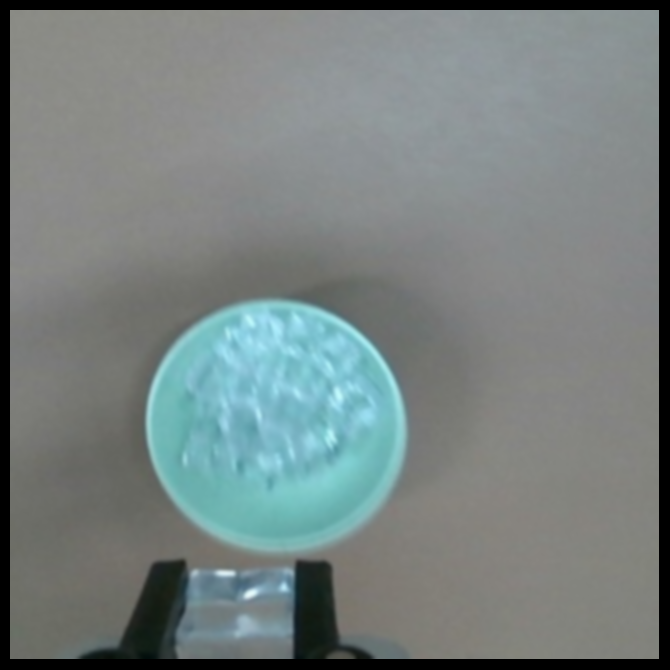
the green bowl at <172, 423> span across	5 in
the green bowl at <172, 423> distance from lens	16 in
